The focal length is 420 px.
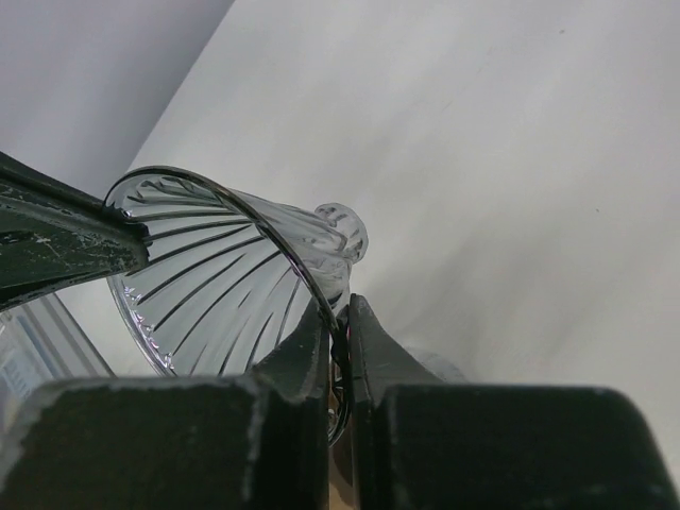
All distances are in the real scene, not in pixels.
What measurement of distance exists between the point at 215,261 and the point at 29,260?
0.207 feet

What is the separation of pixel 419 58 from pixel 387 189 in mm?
124

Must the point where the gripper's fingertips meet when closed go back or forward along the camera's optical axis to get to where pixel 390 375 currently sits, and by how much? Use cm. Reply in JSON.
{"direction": "back", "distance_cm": 7.0}

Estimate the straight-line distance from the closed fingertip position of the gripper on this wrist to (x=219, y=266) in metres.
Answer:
0.058

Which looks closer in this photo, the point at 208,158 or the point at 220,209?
the point at 220,209

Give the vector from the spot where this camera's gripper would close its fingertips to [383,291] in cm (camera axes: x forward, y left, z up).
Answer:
(20.6, -3.7, -1.6)

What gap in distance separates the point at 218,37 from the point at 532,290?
43.7cm

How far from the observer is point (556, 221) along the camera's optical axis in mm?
311

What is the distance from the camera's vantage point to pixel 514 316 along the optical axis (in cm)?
31.2

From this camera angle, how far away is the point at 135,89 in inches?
20.16

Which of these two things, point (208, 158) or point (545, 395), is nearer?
point (545, 395)

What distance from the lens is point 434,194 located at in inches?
13.85

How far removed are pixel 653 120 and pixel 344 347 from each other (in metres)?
0.321

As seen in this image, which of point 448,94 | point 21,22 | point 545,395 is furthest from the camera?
point 21,22

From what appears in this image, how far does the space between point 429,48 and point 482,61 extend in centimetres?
5.1

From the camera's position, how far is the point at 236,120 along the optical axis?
0.452 metres

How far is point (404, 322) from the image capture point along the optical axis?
344 millimetres

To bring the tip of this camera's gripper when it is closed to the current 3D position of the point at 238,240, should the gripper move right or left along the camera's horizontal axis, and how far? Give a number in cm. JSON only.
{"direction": "left", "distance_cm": 4.1}

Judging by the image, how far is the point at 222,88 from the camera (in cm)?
46.8

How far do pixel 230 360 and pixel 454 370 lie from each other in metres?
0.202

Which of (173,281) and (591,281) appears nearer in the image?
(173,281)

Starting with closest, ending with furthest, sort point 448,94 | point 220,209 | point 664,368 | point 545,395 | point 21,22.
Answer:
point 545,395, point 220,209, point 664,368, point 448,94, point 21,22

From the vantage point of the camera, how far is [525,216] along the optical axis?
320 millimetres

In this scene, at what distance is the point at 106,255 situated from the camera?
5.82 inches

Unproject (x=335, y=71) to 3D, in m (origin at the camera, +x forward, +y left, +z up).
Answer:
(0.412, 0.006, 0.179)

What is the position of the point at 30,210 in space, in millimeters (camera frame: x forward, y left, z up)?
(130, 97, 13)

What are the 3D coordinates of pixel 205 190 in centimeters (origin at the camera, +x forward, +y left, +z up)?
(14.6, 4.8, 2.2)
